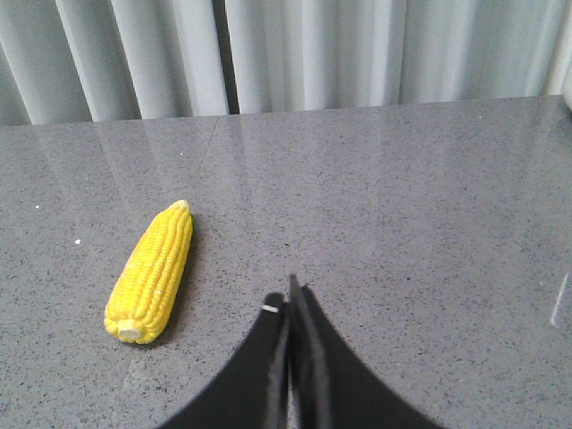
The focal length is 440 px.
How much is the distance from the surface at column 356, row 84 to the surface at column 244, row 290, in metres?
Just about 0.473 m.
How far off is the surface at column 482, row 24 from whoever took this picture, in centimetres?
Depth: 69.4 cm.
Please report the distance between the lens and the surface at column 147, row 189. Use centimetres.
It's about 56.8 cm away.
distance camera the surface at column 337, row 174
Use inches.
That's 22.4 in.
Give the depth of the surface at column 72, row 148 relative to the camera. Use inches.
Around 26.9 in.
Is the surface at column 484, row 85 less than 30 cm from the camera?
Nope.
